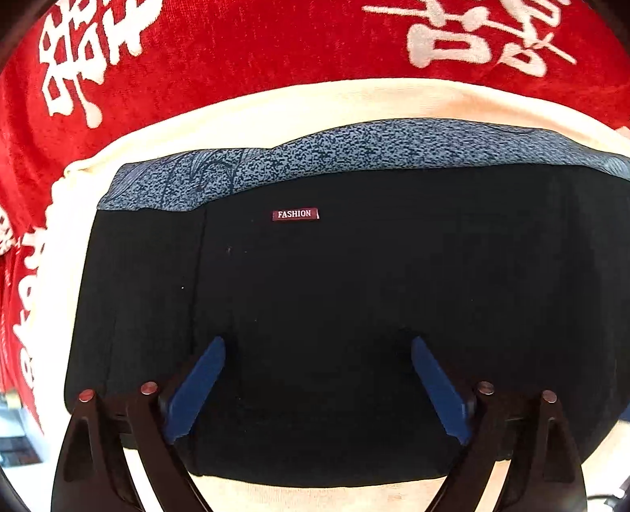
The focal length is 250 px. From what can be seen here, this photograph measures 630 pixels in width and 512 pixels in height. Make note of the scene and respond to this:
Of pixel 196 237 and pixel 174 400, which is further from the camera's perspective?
pixel 196 237

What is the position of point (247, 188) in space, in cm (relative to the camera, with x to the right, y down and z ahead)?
(-4.7, -4.6, 16.4)

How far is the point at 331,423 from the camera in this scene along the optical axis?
0.109m

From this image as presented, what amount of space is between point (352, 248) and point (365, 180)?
4.6 cm

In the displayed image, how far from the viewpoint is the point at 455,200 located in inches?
5.37

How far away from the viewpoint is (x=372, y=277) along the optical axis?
13.2cm

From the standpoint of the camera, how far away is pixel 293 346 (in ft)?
0.417

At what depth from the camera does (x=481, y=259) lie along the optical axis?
12.4 cm

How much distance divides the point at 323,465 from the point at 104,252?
241 millimetres

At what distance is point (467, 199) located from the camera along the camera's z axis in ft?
0.444

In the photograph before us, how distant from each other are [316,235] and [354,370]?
78 mm

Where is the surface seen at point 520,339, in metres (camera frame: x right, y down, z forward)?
(0.123, 0.048, 0.105)

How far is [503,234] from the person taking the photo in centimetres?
12.5

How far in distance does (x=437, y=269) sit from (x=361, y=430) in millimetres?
96

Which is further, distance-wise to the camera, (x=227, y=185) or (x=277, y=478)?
(x=227, y=185)

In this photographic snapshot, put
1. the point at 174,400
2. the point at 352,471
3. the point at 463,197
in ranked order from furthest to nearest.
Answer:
the point at 463,197, the point at 352,471, the point at 174,400

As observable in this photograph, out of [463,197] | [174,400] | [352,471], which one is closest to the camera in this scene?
[174,400]

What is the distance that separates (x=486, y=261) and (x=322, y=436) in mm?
135

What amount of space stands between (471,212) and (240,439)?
0.195 metres

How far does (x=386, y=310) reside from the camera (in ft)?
0.413

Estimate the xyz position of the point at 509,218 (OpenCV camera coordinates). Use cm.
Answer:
(12.8, -2.6, 12.7)

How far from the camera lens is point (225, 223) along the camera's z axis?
15.8 cm
